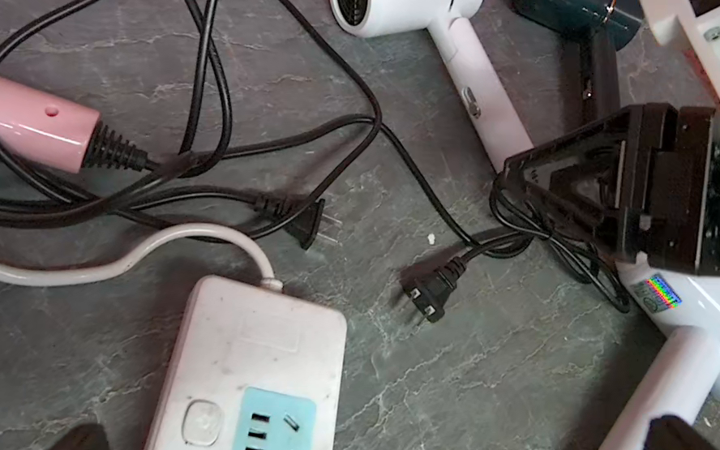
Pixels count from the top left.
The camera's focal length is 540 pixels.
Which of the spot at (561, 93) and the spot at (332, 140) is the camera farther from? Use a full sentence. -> Measured from the camera, the farther of the spot at (561, 93) and the spot at (332, 140) is the spot at (561, 93).
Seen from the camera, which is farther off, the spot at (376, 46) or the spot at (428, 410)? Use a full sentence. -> Of the two, the spot at (376, 46) and the spot at (428, 410), the farther is the spot at (376, 46).
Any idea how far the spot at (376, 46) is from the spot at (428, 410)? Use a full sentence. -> Measured point to point, the spot at (376, 46) and the spot at (428, 410) are 25.6 cm apart.
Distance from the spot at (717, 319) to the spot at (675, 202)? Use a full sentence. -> Measured in 3D, the distance from the spot at (675, 202) to the spot at (717, 319) is 19.2 cm.
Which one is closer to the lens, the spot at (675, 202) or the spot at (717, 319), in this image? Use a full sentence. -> In the depth comparison of the spot at (675, 202) and the spot at (717, 319), the closer one is the spot at (675, 202).
